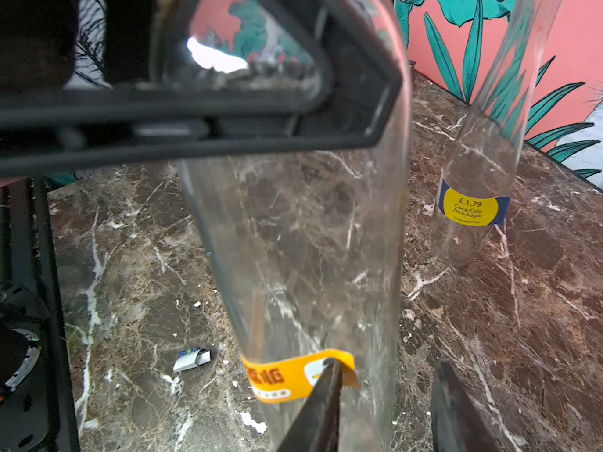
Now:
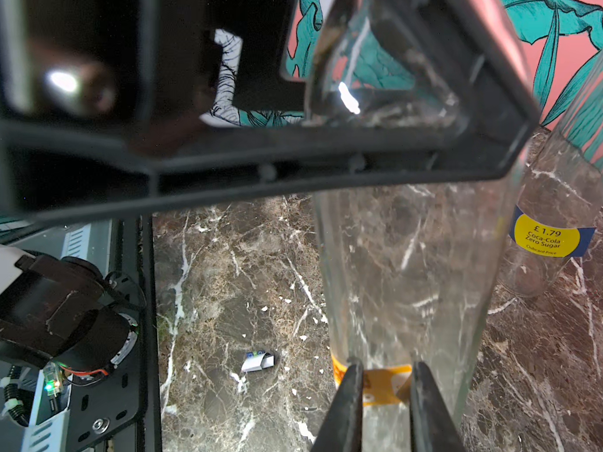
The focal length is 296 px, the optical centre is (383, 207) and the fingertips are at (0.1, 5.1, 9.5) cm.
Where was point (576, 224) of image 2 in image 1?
[498, 195]
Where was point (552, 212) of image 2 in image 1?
[477, 185]
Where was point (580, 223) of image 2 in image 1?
[500, 194]
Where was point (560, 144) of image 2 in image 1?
[483, 122]
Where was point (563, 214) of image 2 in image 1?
[490, 188]
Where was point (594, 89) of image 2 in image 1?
[505, 69]
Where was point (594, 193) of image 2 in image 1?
[511, 165]
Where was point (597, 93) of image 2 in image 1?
[511, 73]
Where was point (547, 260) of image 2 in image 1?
[474, 230]
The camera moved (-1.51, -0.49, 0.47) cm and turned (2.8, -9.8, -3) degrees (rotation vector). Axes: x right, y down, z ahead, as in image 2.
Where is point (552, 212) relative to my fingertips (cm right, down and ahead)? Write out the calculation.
Same point in image 1: (477, 185)
Lens distortion: small, but non-square pixels can throw off triangulation
Depth ~ 26.7 cm
Right of the camera = (x - centre x) * depth / focal length = (552 - 383) * 26.7 / 296 = 15.2 cm
Down from the camera = (y - centre y) * depth / focal length = (212 - 207) * 26.7 / 296 = 0.5 cm
From the fingertips = (right, down, depth) - fingertips = (15.2, 0.5, 26.7) - (0.1, 5.1, 9.5) = (15.1, -4.6, 17.2) cm
Between the fingers? no
